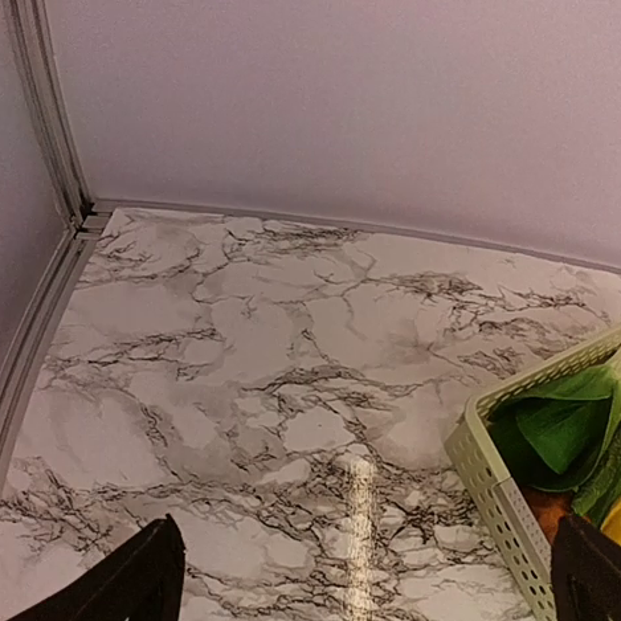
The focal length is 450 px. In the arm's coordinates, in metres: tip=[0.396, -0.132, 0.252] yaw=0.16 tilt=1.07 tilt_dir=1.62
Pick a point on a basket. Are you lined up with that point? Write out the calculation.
Basket: at (522, 544)
Where the gripper would land if lowered vertically: (305, 582)
Offset right in the picture ~ 0.143 m
Offset up in the picture ~ 0.018 m
Picture right, in the arm's axes = (cos(yaw), sin(yaw)) = (cos(0.16), sin(0.16)) = (0.987, 0.159)
Picture up, in the arm's axes = (-sin(yaw), cos(yaw)) = (-0.159, 0.987)
Move = offset right * picture right + offset up * picture up = 0.143 * (0.987, 0.159) + 0.018 * (-0.159, 0.987) = (0.138, 0.041) m
New position = tip + move = (0.396, -0.132) + (0.138, 0.041) = (0.534, -0.091) m
Length of the move = sqrt(0.138**2 + 0.041**2) = 0.144 m
Lined up (within 0.02 m)? 0.144 >= 0.02, so no
